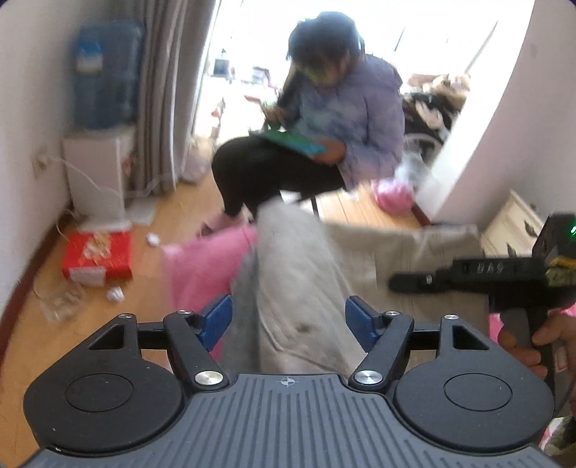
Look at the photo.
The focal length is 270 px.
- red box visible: Y.
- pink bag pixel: (392, 191)
